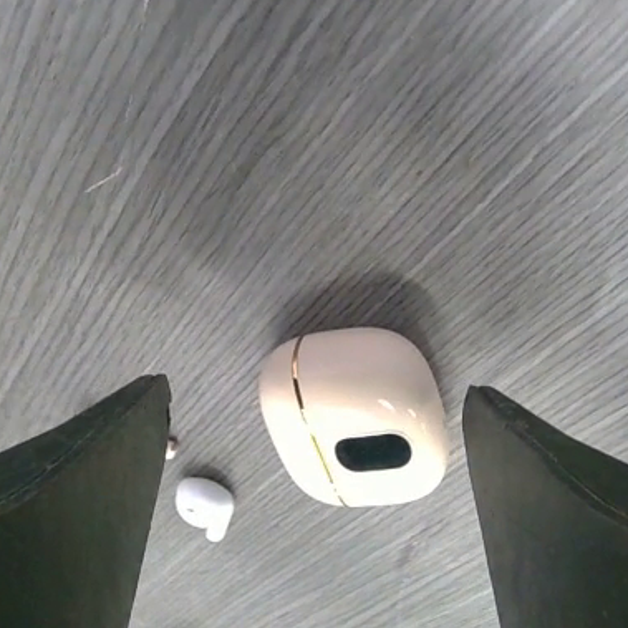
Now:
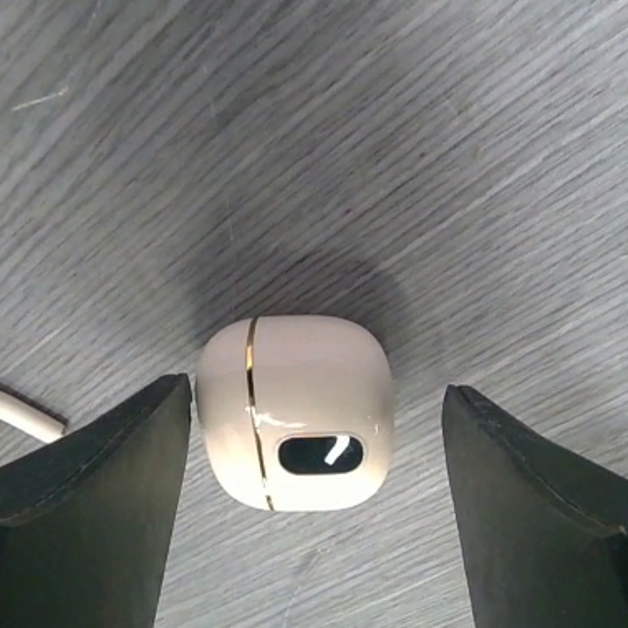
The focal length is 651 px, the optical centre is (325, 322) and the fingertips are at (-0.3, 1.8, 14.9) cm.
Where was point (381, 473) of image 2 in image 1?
[440, 467]
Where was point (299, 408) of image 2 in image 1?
[344, 411]
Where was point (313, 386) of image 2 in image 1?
[353, 390]
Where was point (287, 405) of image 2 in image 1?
[333, 409]
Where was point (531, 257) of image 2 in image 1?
[547, 250]
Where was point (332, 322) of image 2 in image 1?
[368, 332]
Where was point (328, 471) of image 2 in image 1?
[384, 467]
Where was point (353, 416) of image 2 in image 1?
[396, 415]
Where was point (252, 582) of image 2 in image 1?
[362, 576]
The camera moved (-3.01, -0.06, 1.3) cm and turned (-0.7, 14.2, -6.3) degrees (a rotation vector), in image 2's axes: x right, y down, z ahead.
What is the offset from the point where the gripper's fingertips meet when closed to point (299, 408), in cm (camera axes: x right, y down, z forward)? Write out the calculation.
Match in image 1: (344, 411)
Lens distortion: small
With the camera's turn undone = (344, 411) rotated by (0.7, -14.2, 6.3) degrees = (171, 398)
Shift in x = 171 - 299 = -128 px
Pixels from centre = 171 - 325 = -154 px
Depth = (focal length · move right - pixels from centre · move ahead) / shift = (651 · (-3.01) - (-154) · 1.3) / (-128) = (-1959.51 - (-200.2)) / (-128) = -1759.31 / (-128) = 13.7 cm
Right of the camera = (x - centre x) · depth / focal length = (299 - 325) · 13.7 / 651 = -0.5 cm
Down from the camera = (y - centre y) · depth / focal length = (408 - 322) · 13.7 / 651 = 1.8 cm
From the fingertips = (right, down, depth) - fingertips = (-0.5, 1.8, 13.7) - (-0.3, 1.8, 14.9) = (-0.2, 0.0, -1.2) cm
Between the fingers? yes
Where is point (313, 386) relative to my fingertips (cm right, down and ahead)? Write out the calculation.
Match in image 1: (353, 390)
Lens distortion: small
With the camera's turn undone = (353, 390) rotated by (0.7, -14.2, 6.3) degrees = (183, 377)
Shift in x = 183 - 313 = -130 px
Pixels from centre = 183 - 325 = -142 px
Depth = (focal length · move right - pixels from centre · move ahead) / shift = (651 · (-3.01) - (-142) · 1.3) / (-130) = (-1959.51 - (-184.6)) / (-130) = -1774.91 / (-130) = 13.7 cm
Right of the camera = (x - centre x) · depth / focal length = (313 - 325) · 13.7 / 651 = -0.3 cm
Down from the camera = (y - centre y) · depth / focal length = (386 - 322) · 13.7 / 651 = 1.3 cm
From the fingertips = (right, down, depth) - fingertips = (-0.3, 1.3, 13.7) - (-0.3, 1.8, 14.9) = (0.0, -0.5, -1.2) cm
Between the fingers? maybe
